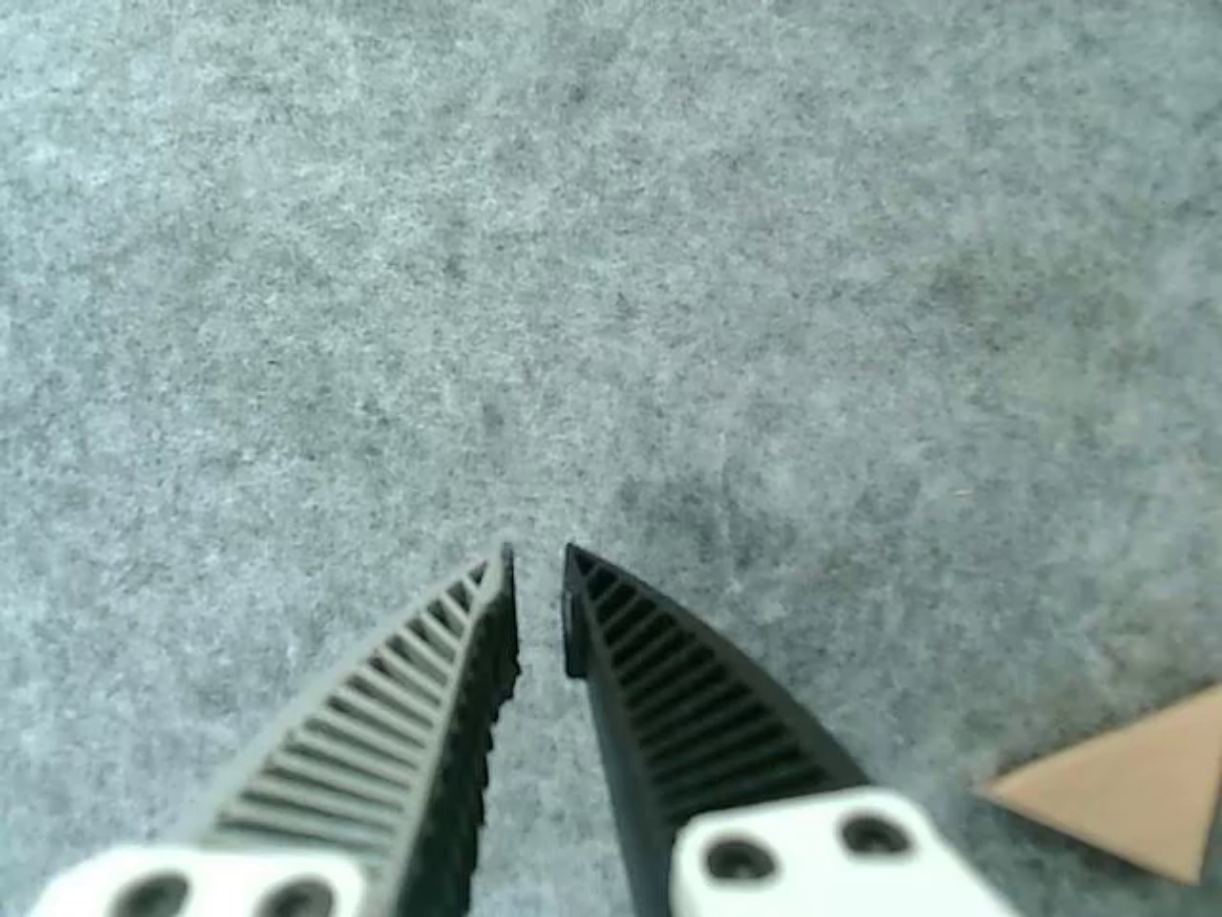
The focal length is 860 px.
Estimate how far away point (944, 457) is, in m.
0.156
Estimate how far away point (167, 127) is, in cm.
18.0
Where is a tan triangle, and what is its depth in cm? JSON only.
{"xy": [1137, 784], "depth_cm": 13.9}
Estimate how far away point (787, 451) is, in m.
0.158
